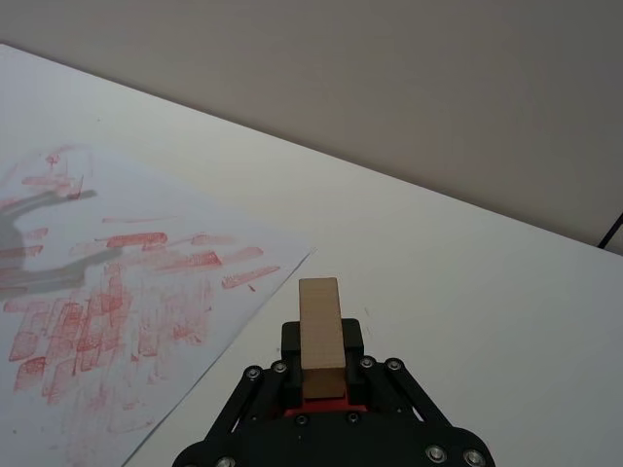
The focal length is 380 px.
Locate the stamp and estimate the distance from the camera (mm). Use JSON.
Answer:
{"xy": [320, 329], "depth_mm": 155}

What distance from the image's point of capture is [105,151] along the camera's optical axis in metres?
0.363

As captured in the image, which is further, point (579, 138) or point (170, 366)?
point (579, 138)

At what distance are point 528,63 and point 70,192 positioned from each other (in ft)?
1.245

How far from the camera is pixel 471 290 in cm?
26.5

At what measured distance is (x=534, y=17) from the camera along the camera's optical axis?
27.8cm

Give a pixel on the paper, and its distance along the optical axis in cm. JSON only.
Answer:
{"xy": [145, 292], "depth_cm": 24.0}

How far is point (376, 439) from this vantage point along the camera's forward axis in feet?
0.331

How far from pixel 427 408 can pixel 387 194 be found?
0.242 m

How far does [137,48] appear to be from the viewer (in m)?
0.454

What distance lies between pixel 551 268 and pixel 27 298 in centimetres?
35.9

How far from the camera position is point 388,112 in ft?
1.179

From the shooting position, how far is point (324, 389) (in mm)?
149

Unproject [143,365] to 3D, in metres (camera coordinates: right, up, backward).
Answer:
(-0.091, -0.070, -0.203)

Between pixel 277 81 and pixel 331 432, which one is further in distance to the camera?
pixel 277 81

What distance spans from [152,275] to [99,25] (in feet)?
1.266

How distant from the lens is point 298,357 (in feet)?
0.497

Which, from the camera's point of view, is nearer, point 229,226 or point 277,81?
point 229,226

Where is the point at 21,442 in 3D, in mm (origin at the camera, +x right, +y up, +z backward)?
(-131, -93, -170)
